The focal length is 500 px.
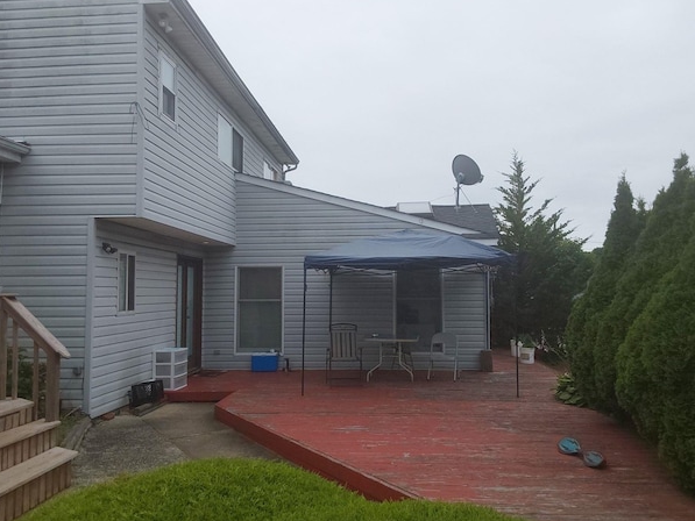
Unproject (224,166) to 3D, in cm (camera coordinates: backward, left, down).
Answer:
(-908, 222, -169)

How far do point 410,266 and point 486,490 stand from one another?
5.15 meters

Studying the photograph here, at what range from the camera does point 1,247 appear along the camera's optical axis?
6.16 metres

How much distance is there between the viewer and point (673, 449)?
335cm

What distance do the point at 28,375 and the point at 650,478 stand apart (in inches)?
238

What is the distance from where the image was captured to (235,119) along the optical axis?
1006cm

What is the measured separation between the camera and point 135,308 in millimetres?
7116

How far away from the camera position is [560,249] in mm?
12799

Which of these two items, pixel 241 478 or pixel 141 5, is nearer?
pixel 241 478

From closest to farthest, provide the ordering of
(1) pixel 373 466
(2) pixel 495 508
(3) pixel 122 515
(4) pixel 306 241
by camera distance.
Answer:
(3) pixel 122 515 < (2) pixel 495 508 < (1) pixel 373 466 < (4) pixel 306 241

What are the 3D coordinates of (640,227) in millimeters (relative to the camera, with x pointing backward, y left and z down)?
(-5296, -3100, -351)

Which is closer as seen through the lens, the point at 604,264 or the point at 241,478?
the point at 241,478

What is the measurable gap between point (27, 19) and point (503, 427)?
24.3 ft

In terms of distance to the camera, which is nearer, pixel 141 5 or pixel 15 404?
pixel 15 404

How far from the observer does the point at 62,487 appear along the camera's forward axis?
4.08 meters

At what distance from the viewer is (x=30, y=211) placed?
6.16 meters

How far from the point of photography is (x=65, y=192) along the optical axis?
613cm

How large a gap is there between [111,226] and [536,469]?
5.57 metres

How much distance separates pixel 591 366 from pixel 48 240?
637 centimetres

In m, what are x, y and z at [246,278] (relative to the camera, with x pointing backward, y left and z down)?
(-9.63, 1.94, 0.35)

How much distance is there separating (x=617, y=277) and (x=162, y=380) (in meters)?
6.18

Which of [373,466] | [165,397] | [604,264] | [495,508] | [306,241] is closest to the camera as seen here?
[495,508]

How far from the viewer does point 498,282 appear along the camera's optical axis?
12.7m
